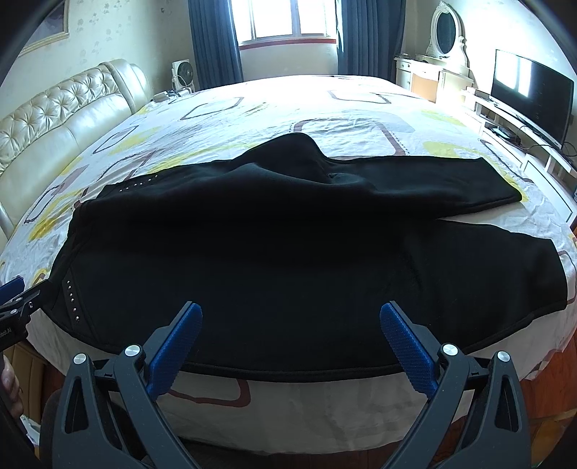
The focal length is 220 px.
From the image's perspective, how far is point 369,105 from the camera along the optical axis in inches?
22.98

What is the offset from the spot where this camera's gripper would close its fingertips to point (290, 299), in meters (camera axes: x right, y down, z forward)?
(-0.003, 0.009, 0.042)

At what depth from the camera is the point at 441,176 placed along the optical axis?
0.275 metres

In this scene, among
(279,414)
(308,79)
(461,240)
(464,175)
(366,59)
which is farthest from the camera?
(366,59)

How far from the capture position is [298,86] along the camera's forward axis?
0.852m

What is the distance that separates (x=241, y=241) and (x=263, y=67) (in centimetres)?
316.6

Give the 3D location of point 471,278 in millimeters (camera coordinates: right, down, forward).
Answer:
(175, 36, 163)

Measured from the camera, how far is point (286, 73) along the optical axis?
236.8 centimetres

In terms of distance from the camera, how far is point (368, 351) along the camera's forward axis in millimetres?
139

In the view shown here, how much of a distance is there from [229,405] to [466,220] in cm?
32.2

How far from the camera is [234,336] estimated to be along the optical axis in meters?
0.153

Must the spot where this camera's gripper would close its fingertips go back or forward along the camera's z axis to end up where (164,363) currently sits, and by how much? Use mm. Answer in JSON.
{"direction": "back", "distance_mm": 64}

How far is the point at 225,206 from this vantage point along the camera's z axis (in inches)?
8.81

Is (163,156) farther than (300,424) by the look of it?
Yes

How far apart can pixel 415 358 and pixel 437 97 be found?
8.183ft

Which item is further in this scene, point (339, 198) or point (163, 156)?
point (163, 156)

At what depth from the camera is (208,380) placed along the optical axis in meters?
0.137

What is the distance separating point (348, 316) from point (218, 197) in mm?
172

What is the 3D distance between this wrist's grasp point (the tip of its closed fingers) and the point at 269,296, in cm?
5.0

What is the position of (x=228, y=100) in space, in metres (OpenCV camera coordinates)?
(-0.270, -0.593, 0.759)

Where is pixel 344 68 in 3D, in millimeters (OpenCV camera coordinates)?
(683, -2319, 2227)

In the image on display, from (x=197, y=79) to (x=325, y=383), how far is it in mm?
3363

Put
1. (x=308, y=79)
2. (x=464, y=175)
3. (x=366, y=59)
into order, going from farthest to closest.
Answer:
(x=366, y=59)
(x=308, y=79)
(x=464, y=175)

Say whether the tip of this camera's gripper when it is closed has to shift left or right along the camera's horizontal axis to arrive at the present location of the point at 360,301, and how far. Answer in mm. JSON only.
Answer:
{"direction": "right", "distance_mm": 52}

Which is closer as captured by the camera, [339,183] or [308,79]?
[339,183]

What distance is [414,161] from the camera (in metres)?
0.309

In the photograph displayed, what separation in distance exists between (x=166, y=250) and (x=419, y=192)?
0.289 metres
